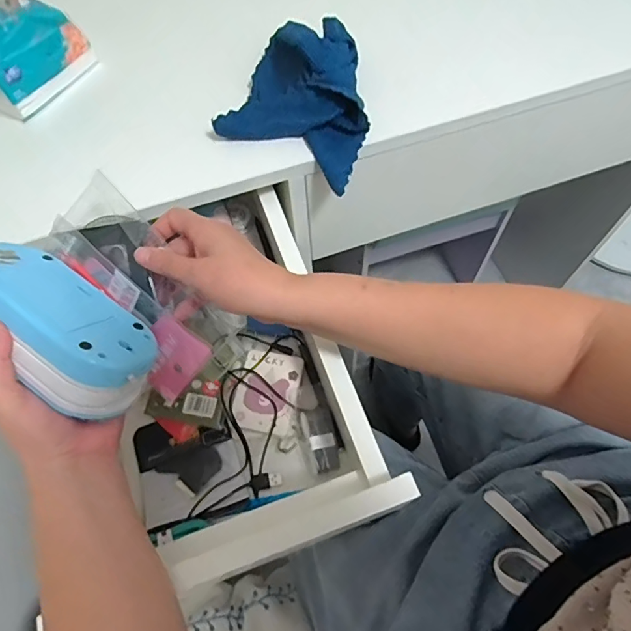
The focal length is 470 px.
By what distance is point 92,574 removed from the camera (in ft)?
0.94

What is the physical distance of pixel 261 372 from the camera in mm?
489

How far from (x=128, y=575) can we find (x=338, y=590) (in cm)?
22.4

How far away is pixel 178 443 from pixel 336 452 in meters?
0.16

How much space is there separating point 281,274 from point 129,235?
0.13 meters

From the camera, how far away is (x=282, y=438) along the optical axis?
1.528 ft

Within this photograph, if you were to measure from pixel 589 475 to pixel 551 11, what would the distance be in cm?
84.2

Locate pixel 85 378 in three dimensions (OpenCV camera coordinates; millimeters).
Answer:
(-156, 43, 317)

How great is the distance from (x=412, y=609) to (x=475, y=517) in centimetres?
9.3

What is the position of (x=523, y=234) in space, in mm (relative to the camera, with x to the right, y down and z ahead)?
(516, -202, 1156)

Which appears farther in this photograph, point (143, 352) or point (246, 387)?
point (246, 387)

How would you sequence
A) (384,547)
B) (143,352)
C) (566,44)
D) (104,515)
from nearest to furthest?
1. (104,515)
2. (143,352)
3. (384,547)
4. (566,44)

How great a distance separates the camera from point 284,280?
0.35 metres

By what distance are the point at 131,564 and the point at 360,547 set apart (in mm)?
220

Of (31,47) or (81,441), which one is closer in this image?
(81,441)

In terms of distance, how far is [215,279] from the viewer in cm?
34.0

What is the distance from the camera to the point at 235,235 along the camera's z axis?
0.36 meters

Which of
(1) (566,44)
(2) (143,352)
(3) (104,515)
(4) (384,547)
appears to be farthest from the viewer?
(1) (566,44)

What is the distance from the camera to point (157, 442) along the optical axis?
478mm

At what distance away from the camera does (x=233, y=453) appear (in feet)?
1.54

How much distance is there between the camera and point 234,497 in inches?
17.62

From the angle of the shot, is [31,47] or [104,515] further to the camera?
[31,47]

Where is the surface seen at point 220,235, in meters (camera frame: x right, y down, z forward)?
(-0.073, -0.061, 0.355)
